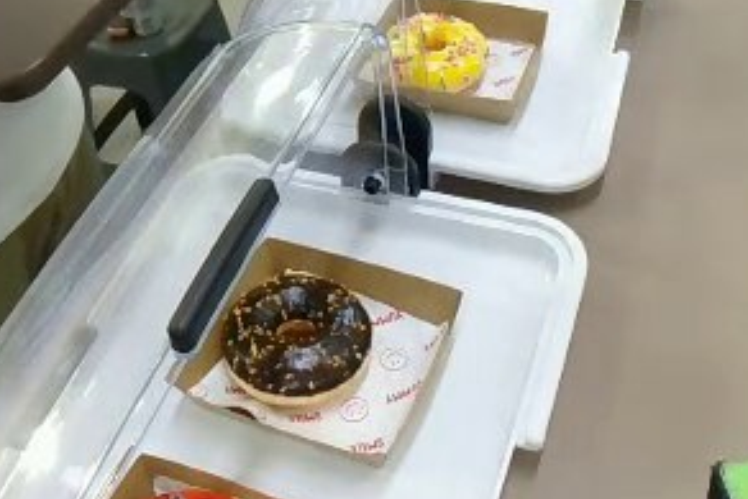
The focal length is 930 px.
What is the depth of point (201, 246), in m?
0.406
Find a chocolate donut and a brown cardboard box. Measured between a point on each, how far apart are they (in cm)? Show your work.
Chocolate donut: at (298, 336), depth ≈ 56.2 cm
Brown cardboard box: at (411, 295), depth ≈ 59.4 cm
Difference in the image plane ≈ 7.4 cm
Depth difference = 59.4 − 56.2 = 3.2 cm
Total distance = √(difference in the image plane² + depth difference²) = √(7.4² + 3.2²) = 8.1 cm
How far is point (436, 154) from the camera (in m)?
0.678
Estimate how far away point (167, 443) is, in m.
0.540
